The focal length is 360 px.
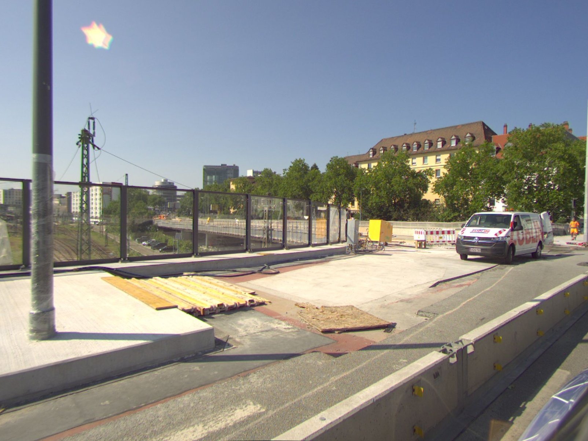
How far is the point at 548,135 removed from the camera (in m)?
55.0

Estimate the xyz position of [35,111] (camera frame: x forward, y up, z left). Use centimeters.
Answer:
(362, 109, 269)

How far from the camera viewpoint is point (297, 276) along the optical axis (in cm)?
920

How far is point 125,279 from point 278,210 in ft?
213

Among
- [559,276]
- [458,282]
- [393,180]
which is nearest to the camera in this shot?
[458,282]

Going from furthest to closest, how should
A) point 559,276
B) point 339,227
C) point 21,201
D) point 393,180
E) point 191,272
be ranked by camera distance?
point 393,180 > point 339,227 > point 559,276 > point 191,272 > point 21,201

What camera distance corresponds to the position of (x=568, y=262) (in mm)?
13656

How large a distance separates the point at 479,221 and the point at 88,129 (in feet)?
62.3

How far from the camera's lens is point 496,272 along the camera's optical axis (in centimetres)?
1061

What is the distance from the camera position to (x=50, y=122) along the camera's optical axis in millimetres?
3728

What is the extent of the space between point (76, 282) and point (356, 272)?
690 cm

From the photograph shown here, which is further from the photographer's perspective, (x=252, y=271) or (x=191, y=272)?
(x=252, y=271)

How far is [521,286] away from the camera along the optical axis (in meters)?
8.48

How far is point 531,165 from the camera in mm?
56550

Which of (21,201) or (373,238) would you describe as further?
(373,238)

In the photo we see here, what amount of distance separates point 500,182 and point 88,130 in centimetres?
6067

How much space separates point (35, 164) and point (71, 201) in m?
4.88

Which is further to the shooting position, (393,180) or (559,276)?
(393,180)

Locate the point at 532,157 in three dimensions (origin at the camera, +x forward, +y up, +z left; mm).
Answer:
(61670, 9825, -38578)

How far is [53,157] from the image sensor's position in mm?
3769

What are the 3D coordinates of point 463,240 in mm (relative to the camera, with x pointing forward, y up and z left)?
(14756, -766, -6613)

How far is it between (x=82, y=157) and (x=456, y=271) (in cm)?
1752

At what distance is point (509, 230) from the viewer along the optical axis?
14187 mm
